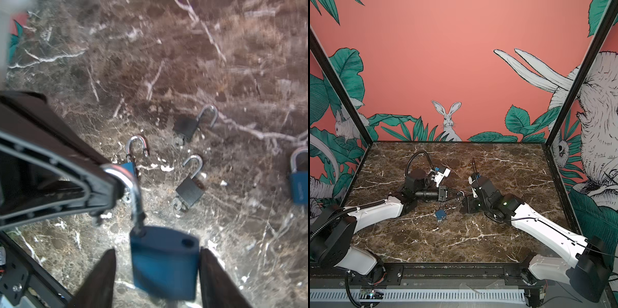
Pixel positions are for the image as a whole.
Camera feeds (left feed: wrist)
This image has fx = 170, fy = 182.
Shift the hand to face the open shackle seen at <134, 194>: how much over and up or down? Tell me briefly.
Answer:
I'd say 10 millimeters to the left and 34 millimeters up.
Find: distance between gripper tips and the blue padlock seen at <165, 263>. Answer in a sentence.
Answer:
The fingertips are 15 millimeters from the blue padlock seen at <165, 263>.
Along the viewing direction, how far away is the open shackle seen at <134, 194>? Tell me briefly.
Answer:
Somewhere near 86 millimeters.
